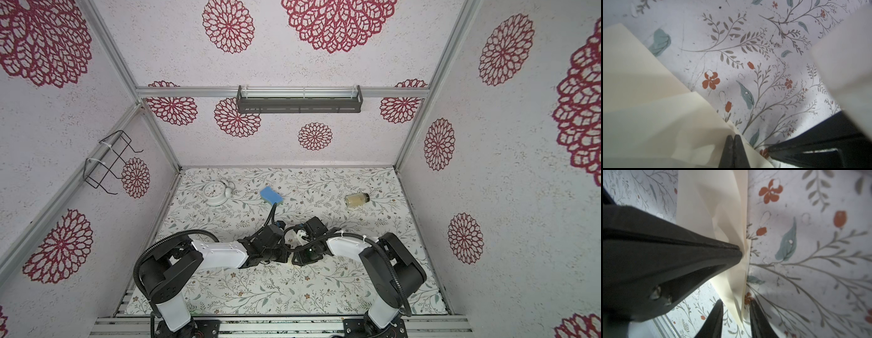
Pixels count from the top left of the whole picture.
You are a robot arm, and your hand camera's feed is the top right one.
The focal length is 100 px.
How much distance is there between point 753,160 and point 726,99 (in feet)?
0.211

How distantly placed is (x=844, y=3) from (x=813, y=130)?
31.7 centimetres

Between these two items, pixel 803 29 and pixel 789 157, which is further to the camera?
pixel 803 29

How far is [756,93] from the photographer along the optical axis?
0.120m

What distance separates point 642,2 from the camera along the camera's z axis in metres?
0.077

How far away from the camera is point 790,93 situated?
145mm

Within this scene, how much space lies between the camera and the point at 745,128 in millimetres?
111

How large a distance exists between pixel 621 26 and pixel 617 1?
0.061 feet

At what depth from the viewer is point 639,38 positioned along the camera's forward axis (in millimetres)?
75

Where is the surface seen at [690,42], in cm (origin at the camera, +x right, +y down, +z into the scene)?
(-4.2, -3.5, 9.2)

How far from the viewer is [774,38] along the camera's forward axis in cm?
13.9

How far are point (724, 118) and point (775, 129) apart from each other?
6.7cm

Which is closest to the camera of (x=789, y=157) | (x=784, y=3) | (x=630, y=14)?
(x=630, y=14)

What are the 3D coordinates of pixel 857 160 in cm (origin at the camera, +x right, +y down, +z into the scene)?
(9.3, 5.6, 8.7)

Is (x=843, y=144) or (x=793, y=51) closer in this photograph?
(x=843, y=144)

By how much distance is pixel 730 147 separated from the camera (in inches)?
3.09

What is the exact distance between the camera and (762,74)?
12.6cm
